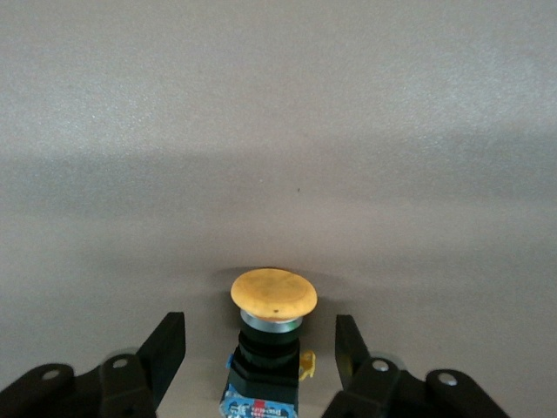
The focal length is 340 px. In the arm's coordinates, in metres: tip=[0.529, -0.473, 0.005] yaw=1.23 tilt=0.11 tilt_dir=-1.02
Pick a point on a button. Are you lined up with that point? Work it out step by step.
Button: at (271, 349)
Where the gripper would land: (259, 340)
Offset right in the picture: about 0.007 m
Offset up in the picture: about 0.004 m
Picture right, in the arm's axes = (cos(yaw), sin(yaw)) = (cos(1.23), sin(1.23)) = (0.334, 0.942)
Picture up, in the arm's axes = (-sin(yaw), cos(yaw)) = (-0.942, 0.334)
Move = offset right * picture right + offset up * picture up = 0.007 * (0.334, 0.942) + 0.004 * (-0.942, 0.334) = (-0.001, 0.008) m
Goal = tip + move = (0.529, -0.473) + (-0.001, 0.008) = (0.528, -0.465) m
Length of the move = sqrt((-0.001)^2 + 0.008^2) = 0.008 m
Lined up (within 0.02 m)? 0.008 < 0.02, so yes
